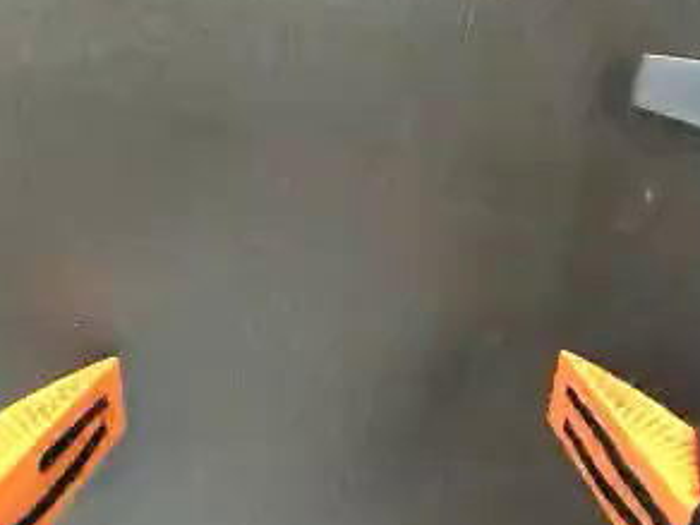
the spot at pixel x=116, y=339 depth from viewpoint (meters): 0.19
viewer distance to the spot at pixel x=209, y=315 (meters): 0.19
camera depth of the spot at pixel x=245, y=243 (meters): 0.19
depth to the spot at pixel x=190, y=180 (meters): 0.17
real distance the spot at pixel x=638, y=25 to the spot at pixel x=245, y=243 (meters): 0.15
distance from camera to the spot at pixel x=243, y=121 (meters): 0.17
range to the spot at pixel x=638, y=25 (meters): 0.19
measured depth of the spot at pixel x=367, y=171 (meters): 0.19
